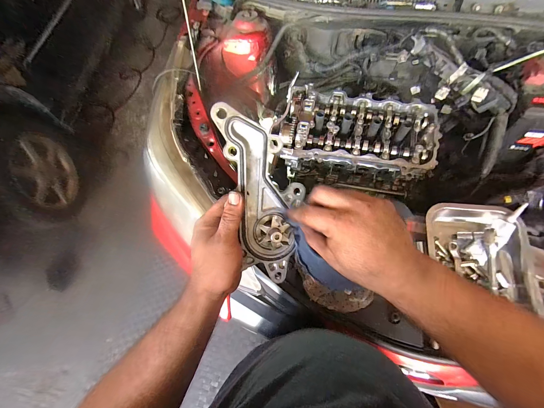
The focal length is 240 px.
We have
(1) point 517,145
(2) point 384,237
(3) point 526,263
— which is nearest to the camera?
(2) point 384,237

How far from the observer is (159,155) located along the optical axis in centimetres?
64.0

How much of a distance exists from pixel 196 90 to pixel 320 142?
39.2 cm

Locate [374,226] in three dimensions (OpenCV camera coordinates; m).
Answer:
(0.092, 0.020, 0.216)

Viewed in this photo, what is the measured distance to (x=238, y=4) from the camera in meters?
0.809

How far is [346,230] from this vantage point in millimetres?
212

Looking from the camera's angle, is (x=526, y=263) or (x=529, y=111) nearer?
(x=526, y=263)

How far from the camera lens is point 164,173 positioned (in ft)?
2.074

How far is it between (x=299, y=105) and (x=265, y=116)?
283 millimetres

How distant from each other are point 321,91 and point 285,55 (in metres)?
0.209

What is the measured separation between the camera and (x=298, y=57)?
0.945 meters

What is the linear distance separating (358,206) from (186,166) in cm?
50.4

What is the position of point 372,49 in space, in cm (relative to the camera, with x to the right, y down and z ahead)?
(33.7, -51.9, 80.9)

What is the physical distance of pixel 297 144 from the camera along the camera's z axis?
2.365 feet

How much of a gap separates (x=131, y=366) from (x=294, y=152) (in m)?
0.603

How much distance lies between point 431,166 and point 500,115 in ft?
0.722

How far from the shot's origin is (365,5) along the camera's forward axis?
2.192 ft

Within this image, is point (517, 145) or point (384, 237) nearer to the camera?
point (384, 237)

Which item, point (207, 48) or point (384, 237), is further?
point (207, 48)

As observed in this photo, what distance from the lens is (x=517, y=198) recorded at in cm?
61.1

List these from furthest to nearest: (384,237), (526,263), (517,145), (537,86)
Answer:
1. (517,145)
2. (537,86)
3. (526,263)
4. (384,237)

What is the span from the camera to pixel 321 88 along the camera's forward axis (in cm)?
102.9

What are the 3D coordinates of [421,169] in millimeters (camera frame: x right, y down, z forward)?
(434, -100, 697)
